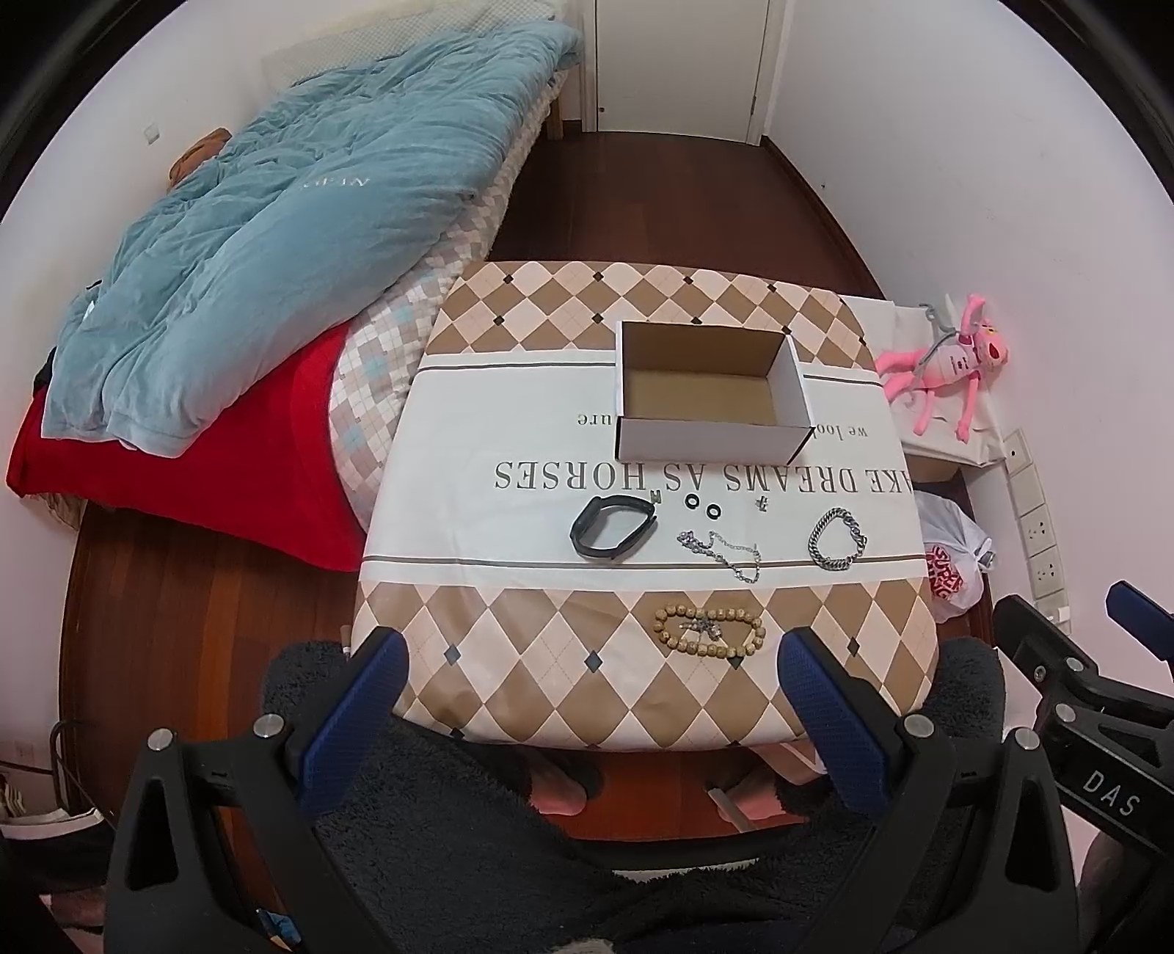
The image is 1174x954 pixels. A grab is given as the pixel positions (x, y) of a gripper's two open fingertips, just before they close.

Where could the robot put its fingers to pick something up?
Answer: [[583, 498], [638, 555]]

